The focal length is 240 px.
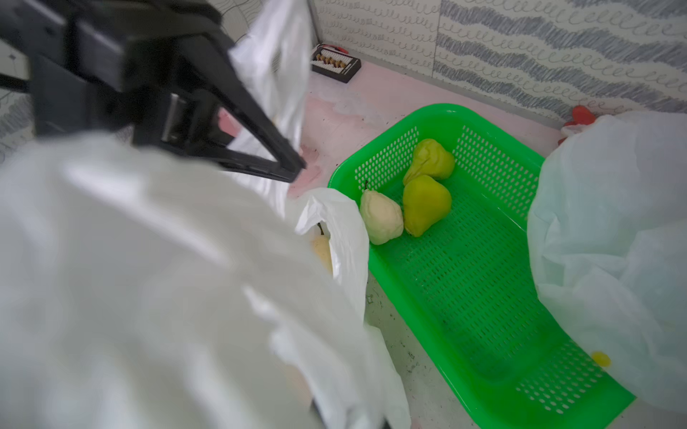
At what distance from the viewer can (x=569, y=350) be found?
11.02 inches

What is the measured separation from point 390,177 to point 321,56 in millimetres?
415

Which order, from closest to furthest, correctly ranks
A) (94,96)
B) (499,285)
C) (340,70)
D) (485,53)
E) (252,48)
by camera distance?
(94,96)
(252,48)
(499,285)
(485,53)
(340,70)

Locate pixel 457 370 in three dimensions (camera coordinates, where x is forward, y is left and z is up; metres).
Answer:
(0.249, -0.121, -0.155)

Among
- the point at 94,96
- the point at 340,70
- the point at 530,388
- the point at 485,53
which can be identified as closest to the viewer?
the point at 94,96

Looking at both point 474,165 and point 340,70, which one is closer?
point 474,165

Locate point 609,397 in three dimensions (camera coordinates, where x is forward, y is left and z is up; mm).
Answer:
(213, -238, -155)

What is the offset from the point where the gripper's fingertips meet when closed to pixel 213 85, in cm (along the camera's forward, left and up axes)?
(1.6, 5.9, 10.4)

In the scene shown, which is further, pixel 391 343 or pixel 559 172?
pixel 391 343

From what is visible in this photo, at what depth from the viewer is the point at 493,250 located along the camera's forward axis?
0.37 m

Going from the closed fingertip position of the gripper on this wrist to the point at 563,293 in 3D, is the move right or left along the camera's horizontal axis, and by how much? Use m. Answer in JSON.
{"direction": "right", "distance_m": 0.218}

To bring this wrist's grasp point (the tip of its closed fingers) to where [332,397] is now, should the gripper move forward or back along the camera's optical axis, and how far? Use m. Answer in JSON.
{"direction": "back", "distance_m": 0.030}

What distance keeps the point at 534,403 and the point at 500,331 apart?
84mm

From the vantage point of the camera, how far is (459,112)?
0.38 metres

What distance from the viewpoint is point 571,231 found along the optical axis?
0.26m

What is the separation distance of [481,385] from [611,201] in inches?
9.66

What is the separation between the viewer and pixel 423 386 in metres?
0.32

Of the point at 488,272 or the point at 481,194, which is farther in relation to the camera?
the point at 481,194

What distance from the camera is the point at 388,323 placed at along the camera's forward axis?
36.0 centimetres

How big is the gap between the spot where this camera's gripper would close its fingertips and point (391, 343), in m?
0.29

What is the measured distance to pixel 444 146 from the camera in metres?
0.42

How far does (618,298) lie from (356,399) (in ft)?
0.96

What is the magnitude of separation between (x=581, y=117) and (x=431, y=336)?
44.1cm

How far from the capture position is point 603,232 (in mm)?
251

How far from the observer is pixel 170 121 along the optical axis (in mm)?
116

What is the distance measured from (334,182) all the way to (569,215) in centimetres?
29.1

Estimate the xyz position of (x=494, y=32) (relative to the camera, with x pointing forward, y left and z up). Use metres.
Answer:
(0.427, -0.274, 0.294)
